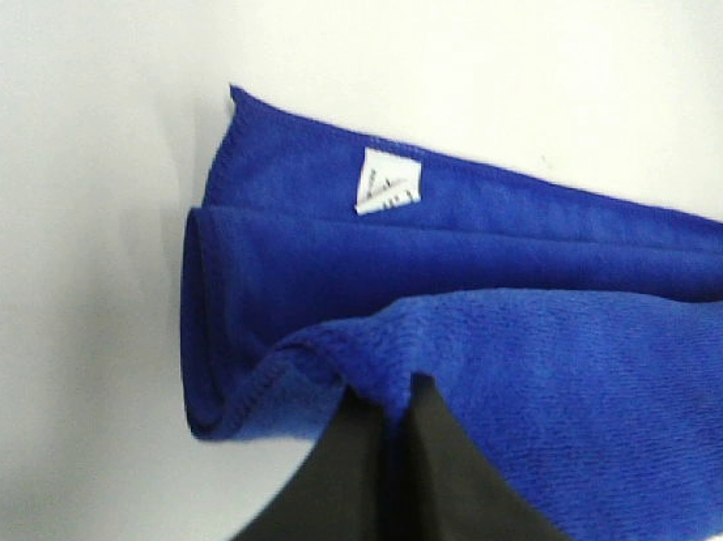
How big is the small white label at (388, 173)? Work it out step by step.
Physical size ≈ 2.3 cm
Opposite edges: (388, 153), (388, 208)
Apparent size = 208 - 153 = 55 px
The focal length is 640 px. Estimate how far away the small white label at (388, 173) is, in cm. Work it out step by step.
Distance from the camera = focal length * physical size / apparent size = 640 * 2.3 / 55 = 26.8 cm
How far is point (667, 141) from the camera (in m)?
0.341
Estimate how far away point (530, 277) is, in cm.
27.1
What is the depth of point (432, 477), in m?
0.082
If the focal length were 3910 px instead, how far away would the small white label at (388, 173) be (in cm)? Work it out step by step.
Distance from the camera = focal length * physical size / apparent size = 3910 * 2.3 / 55 = 163.5 cm
